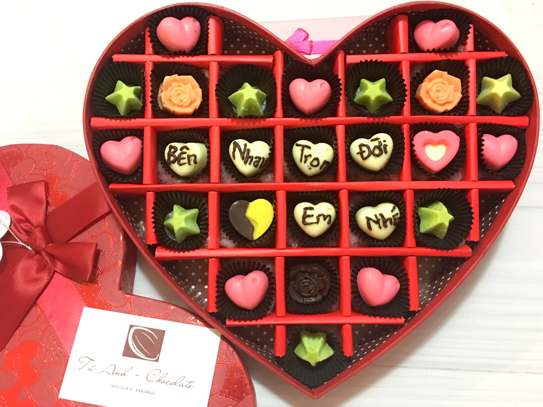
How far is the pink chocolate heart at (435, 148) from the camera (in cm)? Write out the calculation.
Endpoints: (412, 148), (458, 148)
True span ≈ 3.0 cm
Span in pixels = 458 - 412 = 46 px
Focal length ≈ 450 px
Depth = focal length · true span / span in pixels = 450 · 3.0 / 46 = 29.3 cm
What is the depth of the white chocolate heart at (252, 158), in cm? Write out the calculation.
Endpoints: (229, 151), (271, 151)
True span ≈ 2.7 cm
Span in pixels = 271 - 229 = 42 px
Depth = focal length · true span / span in pixels = 450 · 2.7 / 42 = 28.9 cm
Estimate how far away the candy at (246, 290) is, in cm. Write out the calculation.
Endpoints: (224, 287), (267, 287)
True span ≈ 2.7 cm
Span in pixels = 267 - 224 = 43 px
Depth = focal length · true span / span in pixels = 450 · 2.7 / 43 = 28.3 cm
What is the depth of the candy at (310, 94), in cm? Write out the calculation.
Endpoints: (289, 93), (331, 93)
True span ≈ 2.7 cm
Span in pixels = 331 - 289 = 42 px
Depth = focal length · true span / span in pixels = 450 · 2.7 / 42 = 28.9 cm
